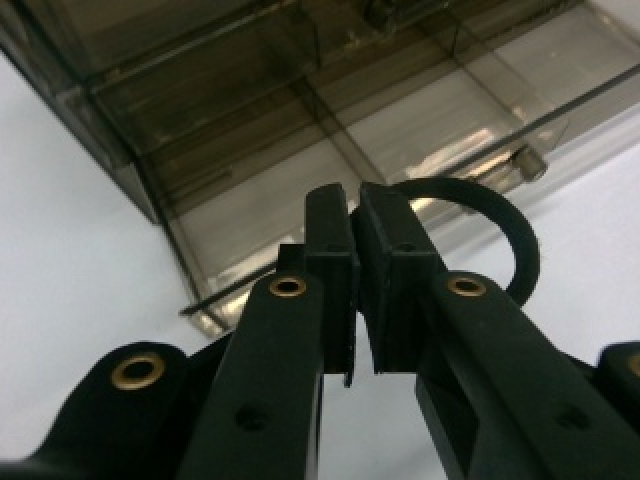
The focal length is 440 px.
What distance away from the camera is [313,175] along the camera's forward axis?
0.607ft

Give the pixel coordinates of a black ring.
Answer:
(513, 235)

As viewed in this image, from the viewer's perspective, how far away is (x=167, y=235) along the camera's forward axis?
175 millimetres

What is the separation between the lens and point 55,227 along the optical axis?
18.6cm

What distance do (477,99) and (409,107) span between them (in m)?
0.031

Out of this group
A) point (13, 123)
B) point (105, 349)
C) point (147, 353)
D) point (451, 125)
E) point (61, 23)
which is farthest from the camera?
point (13, 123)

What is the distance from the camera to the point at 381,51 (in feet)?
0.631

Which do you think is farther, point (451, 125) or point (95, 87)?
point (451, 125)

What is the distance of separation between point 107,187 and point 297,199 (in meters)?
0.087

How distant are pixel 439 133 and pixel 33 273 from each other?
0.180 meters

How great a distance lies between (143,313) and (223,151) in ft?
0.247

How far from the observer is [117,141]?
0.448 ft

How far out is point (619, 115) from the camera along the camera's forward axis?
0.601 ft

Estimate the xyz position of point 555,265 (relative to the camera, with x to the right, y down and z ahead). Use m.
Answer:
(0.085, 0.009, 0.156)

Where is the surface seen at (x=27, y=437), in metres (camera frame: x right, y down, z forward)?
(-0.100, 0.067, 0.146)

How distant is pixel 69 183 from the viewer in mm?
197

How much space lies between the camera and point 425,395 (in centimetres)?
8.0

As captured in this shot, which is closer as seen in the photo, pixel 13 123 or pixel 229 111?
pixel 229 111
